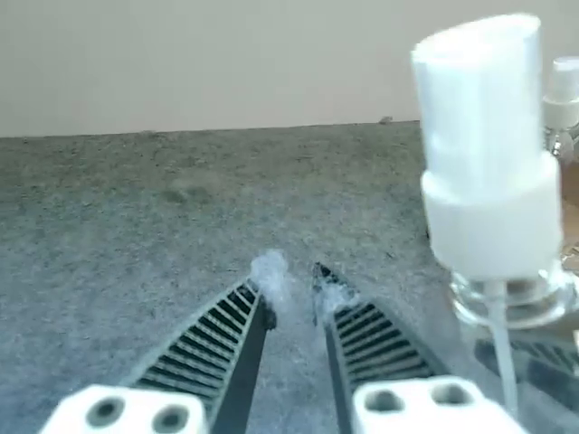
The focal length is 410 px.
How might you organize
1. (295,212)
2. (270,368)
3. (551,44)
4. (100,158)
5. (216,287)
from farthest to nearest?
1. (551,44)
2. (100,158)
3. (295,212)
4. (216,287)
5. (270,368)

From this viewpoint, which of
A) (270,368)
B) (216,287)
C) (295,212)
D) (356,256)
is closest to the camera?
(270,368)

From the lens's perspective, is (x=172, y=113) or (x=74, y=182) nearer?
(x=74, y=182)

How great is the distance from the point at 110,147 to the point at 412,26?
32.8 centimetres

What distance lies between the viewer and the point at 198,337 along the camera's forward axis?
0.331 feet

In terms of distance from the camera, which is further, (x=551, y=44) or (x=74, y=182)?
(x=551, y=44)

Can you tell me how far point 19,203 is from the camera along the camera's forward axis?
335 mm

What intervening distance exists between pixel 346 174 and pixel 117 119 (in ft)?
0.787

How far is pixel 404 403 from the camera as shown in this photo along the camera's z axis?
7.6 cm

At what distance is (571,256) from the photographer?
0.323 m

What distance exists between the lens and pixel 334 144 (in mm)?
438

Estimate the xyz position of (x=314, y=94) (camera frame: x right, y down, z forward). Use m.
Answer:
(0.027, -0.133, 0.444)

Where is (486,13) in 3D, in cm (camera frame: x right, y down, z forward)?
(20.4, -21.0, 42.3)

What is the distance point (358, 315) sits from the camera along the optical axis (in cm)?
10.6

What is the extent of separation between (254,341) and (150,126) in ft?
1.221

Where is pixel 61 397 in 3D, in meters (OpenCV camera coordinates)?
(-0.121, 0.096, 0.217)

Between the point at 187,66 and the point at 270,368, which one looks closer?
the point at 270,368

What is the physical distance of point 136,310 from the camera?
0.860ft

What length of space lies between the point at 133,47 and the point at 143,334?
0.886 feet

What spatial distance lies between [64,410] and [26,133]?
422 mm

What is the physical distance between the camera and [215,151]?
415 mm

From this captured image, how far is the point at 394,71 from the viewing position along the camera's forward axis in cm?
44.6

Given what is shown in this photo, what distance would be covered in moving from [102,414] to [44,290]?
0.233 m
